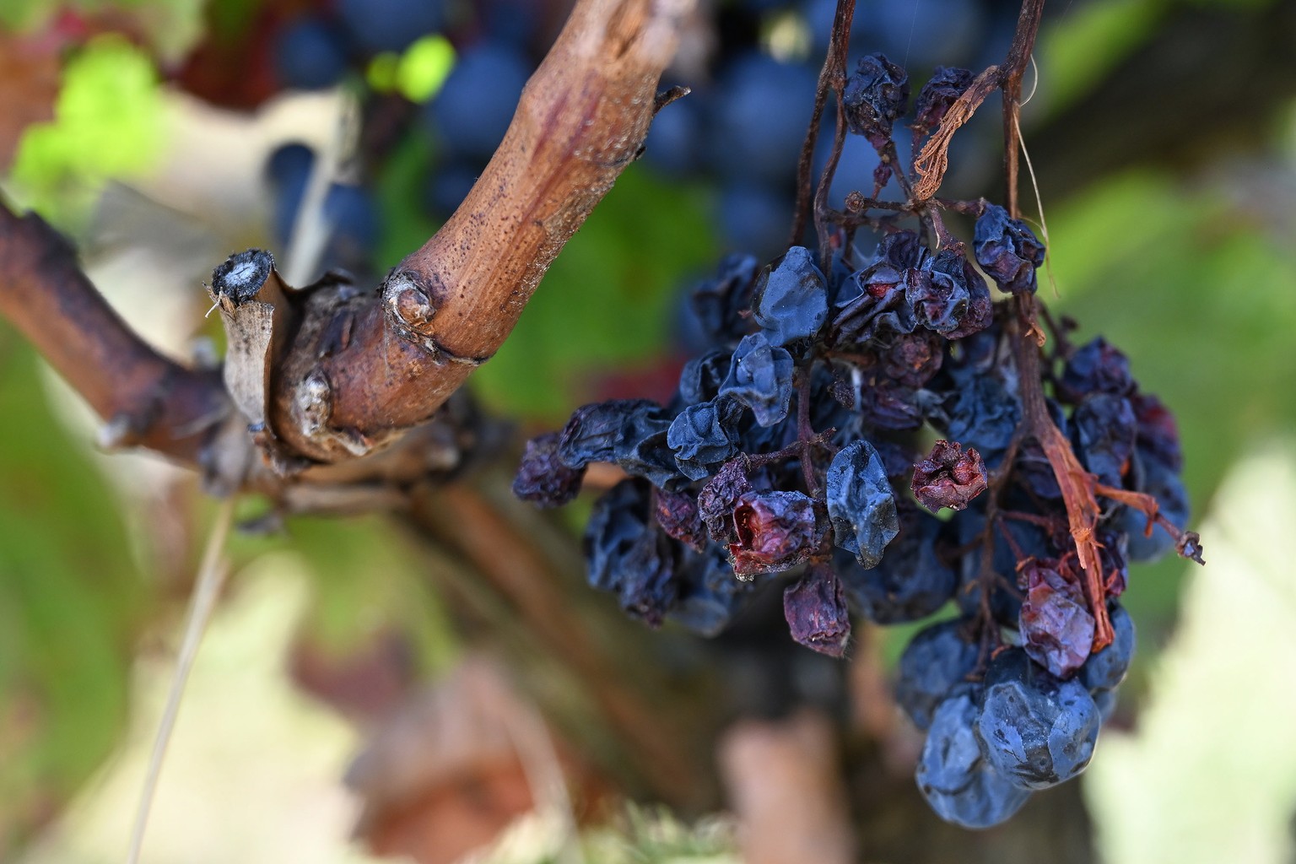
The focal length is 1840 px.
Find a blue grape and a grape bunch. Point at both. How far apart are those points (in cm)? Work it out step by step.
Blue grape: at (1036, 723), depth ≈ 18.2 cm
Grape bunch: at (897, 474), depth ≈ 18.8 cm
Offset across the image ≈ 2.7 cm
Depth offset = 18.8 - 18.2 = 0.6 cm
Distance = sqrt(offset across the image^2 + depth offset^2) = sqrt(2.7^2 + 0.6^2) = 2.8 cm
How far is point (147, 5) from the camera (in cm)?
27.9
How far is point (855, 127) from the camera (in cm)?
18.1
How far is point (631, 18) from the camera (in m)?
0.154
